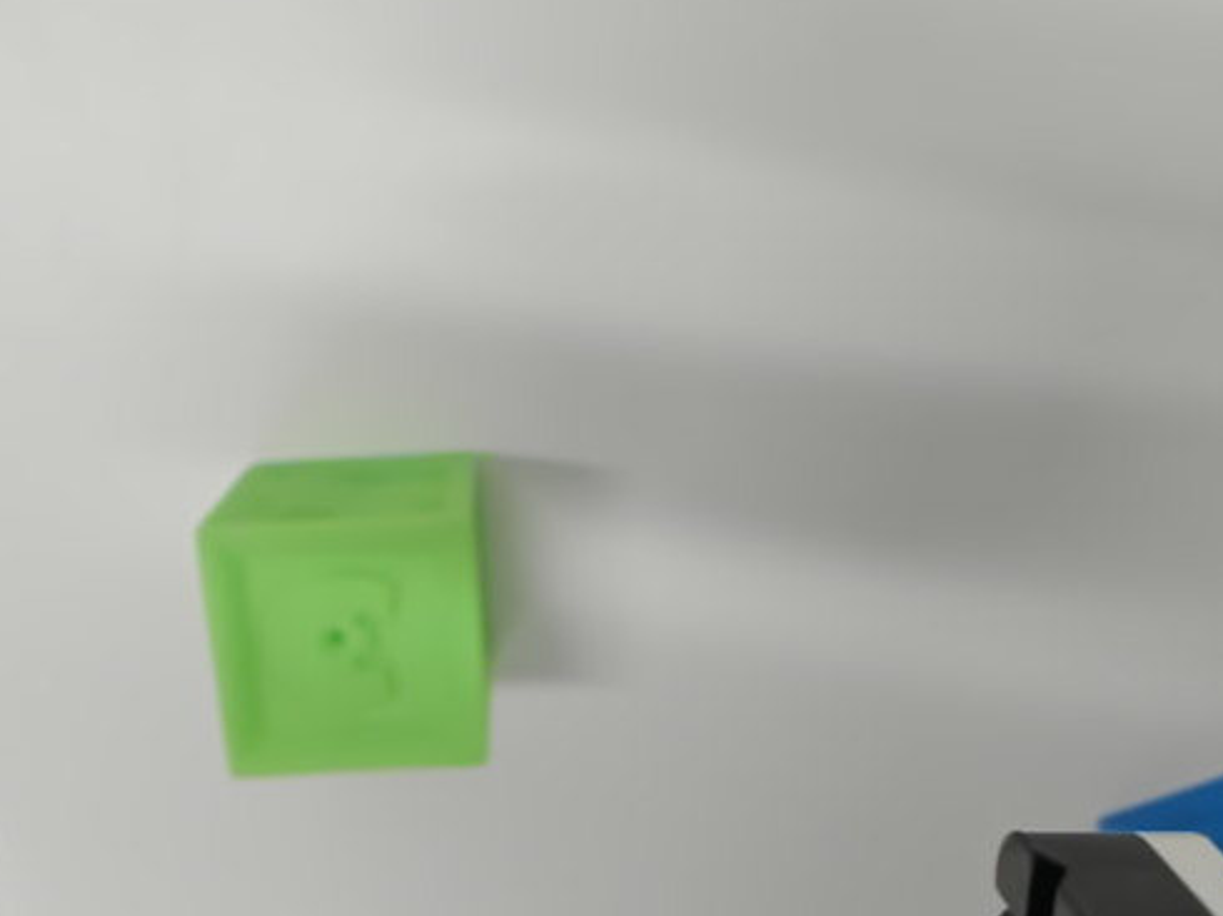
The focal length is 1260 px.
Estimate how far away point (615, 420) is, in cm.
29.0
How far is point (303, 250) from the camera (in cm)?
28.0
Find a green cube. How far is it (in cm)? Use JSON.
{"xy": [340, 565], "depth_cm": 24.6}
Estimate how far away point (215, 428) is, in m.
0.29
